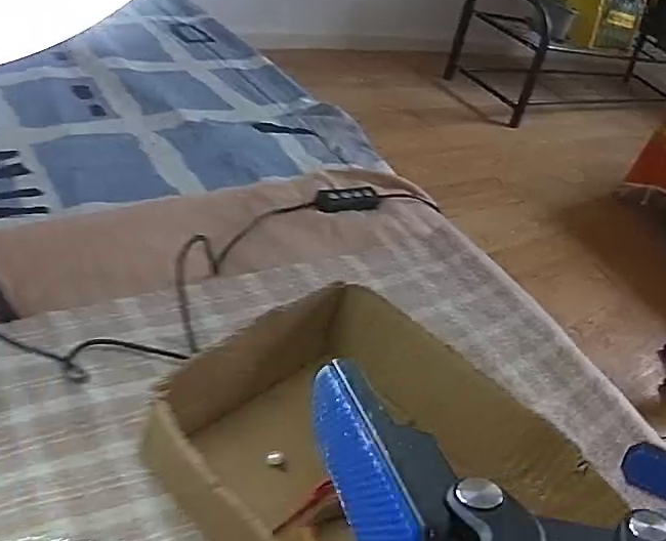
### What's the distance between the point at (x=430, y=129) and the point at (x=342, y=237)? (in centimetres) Round it.
116

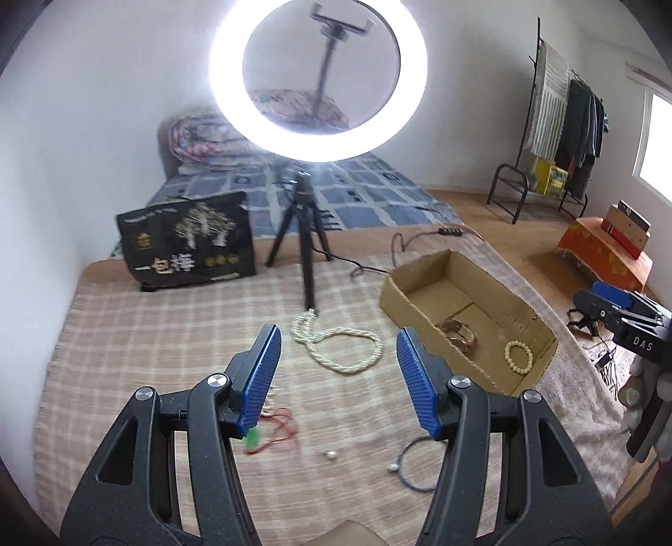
### What's the distance between the point at (x=432, y=313) and the point at (x=208, y=102)? (in centimetres) Round it.
104

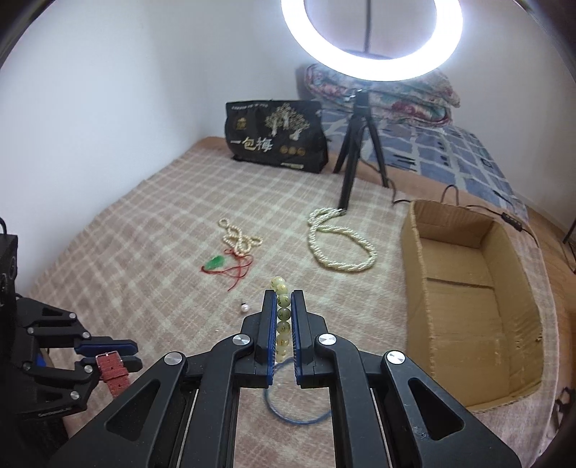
### What's the distance between the point at (x=304, y=199) and the point at (x=277, y=153)? (in centimetres) Round it.
14

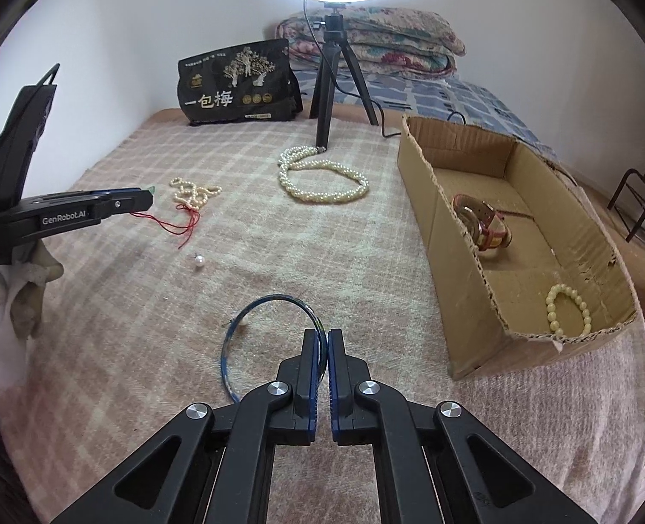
### What's the distance between the point at (x=246, y=147) and the point at (x=176, y=461)? (in centimetres) Round it.
36

